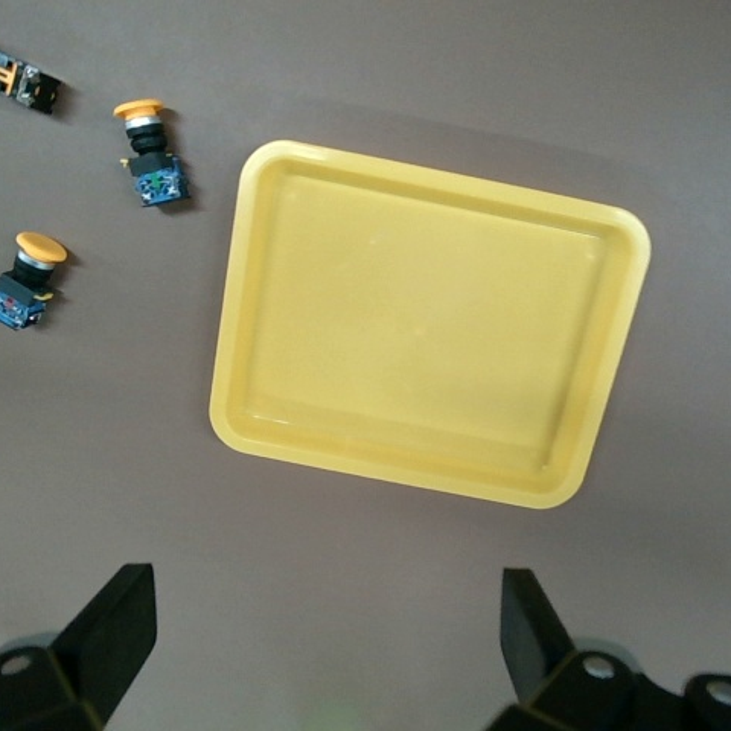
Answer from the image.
**Suppose the picture were reflected as in a mirror. Where would the yellow cap @ column 40, row 247 sit relative to the gripper, left or right?**
Right

**If a tool sits on the right side of the yellow cap @ column 40, row 247 in the camera's view and pushes it sideways, will the yellow cap @ column 40, row 247 move away from the gripper?**
Yes

